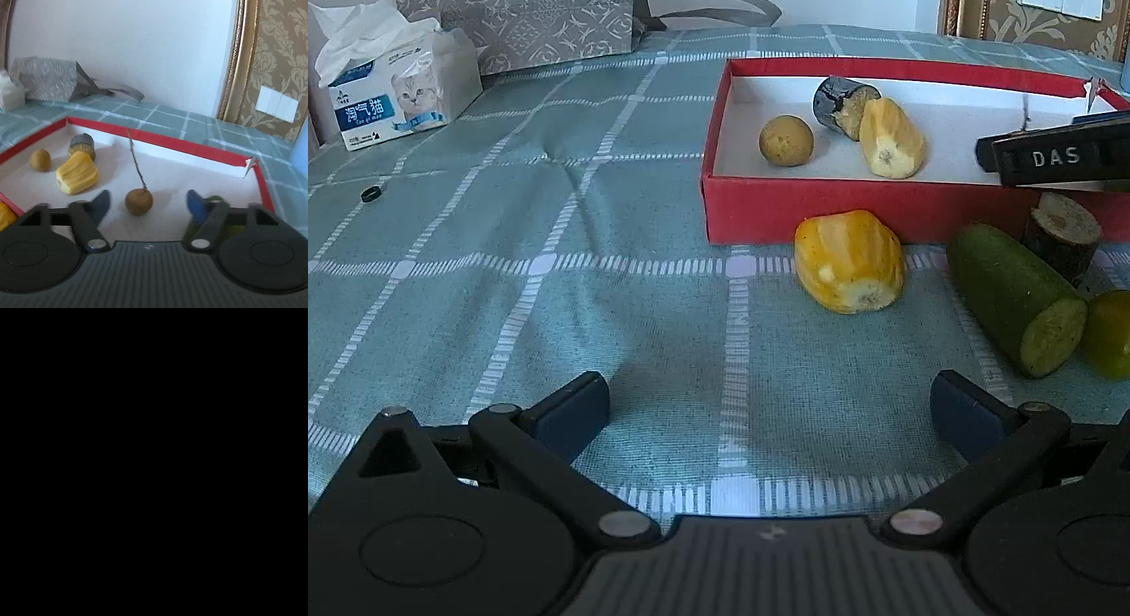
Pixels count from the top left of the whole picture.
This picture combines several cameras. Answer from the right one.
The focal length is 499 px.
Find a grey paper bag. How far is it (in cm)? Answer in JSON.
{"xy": [524, 6], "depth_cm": 42.2}
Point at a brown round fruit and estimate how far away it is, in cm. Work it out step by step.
Position in the image: (786, 139)
Edges: (758, 140), (814, 140)
Size in the image = 814 - 758 = 56 px
Physical size ~ 3.0 cm
Distance = focal length * physical size / size in the image = 499 * 3.0 / 56 = 26.7 cm
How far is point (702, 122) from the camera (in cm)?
33.5
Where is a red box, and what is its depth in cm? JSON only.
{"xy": [760, 213], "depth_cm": 20.7}
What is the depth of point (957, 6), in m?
0.638
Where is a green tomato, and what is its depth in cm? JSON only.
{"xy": [1122, 324], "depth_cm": 14.3}
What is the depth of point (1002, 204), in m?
0.202
